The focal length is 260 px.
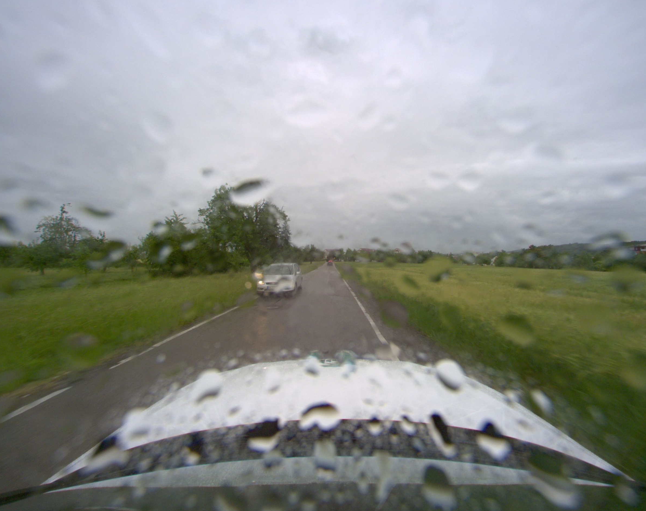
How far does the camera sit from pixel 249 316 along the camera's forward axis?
758 centimetres

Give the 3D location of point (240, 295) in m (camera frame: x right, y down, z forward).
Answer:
(-3.52, 1.68, 11.33)

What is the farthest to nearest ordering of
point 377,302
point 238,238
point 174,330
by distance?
1. point 238,238
2. point 377,302
3. point 174,330

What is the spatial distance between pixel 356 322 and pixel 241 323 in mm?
2861

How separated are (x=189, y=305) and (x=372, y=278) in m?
10.7

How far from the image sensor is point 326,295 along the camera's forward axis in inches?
462

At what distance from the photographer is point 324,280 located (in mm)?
21060

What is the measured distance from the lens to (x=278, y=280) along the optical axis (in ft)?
39.3

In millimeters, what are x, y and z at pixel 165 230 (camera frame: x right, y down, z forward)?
(-21735, -3343, 36772)

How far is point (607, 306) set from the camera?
718cm

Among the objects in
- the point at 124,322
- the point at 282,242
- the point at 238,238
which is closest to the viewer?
the point at 124,322

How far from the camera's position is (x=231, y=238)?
24686mm

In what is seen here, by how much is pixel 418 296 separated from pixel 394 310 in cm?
86

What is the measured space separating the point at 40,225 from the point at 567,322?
37.9 meters

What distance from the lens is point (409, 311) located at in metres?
6.74

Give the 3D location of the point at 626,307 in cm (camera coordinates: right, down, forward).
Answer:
(869, 147, 732)

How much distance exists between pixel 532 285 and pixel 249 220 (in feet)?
71.1

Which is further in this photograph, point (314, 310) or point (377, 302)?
point (377, 302)

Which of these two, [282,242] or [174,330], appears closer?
[174,330]

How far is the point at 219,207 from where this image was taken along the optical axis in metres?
25.6

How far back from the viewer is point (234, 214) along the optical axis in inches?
947

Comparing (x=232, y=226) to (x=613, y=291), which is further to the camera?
(x=232, y=226)

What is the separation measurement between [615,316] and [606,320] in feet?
1.83
